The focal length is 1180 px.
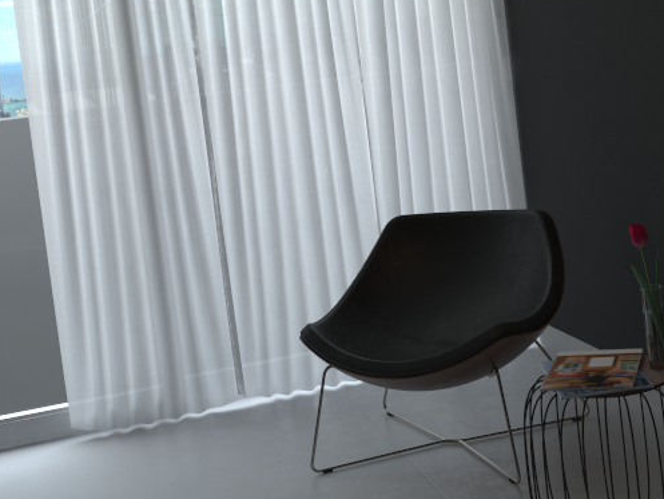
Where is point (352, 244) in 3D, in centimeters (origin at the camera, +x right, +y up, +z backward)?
(8, 2, -459)

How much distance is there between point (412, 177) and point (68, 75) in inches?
53.3

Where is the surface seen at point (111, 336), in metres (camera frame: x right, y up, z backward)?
(-0.79, -0.31, -4.45)

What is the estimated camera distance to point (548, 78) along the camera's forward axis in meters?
4.32

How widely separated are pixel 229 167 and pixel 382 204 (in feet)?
2.05

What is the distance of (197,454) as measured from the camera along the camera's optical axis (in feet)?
13.5

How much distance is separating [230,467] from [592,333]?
54.7 inches

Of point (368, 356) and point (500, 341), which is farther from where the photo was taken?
point (368, 356)

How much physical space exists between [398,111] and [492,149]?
1.35ft

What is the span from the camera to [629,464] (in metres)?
3.46

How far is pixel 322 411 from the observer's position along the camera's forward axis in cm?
439

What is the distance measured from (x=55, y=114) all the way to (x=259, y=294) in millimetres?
999

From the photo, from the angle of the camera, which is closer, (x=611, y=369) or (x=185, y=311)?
(x=611, y=369)

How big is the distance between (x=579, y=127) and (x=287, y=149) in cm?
110

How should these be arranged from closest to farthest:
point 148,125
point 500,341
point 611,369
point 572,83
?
point 611,369 < point 500,341 < point 572,83 < point 148,125

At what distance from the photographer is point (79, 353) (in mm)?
4403

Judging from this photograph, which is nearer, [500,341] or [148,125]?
[500,341]

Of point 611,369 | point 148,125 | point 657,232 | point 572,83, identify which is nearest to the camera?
point 611,369

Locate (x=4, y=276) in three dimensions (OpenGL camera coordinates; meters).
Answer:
(-1.18, -0.09, -4.45)

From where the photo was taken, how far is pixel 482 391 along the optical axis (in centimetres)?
435

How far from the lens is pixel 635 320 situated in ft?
13.0

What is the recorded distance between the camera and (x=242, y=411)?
453 centimetres

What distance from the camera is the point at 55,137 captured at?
427 centimetres
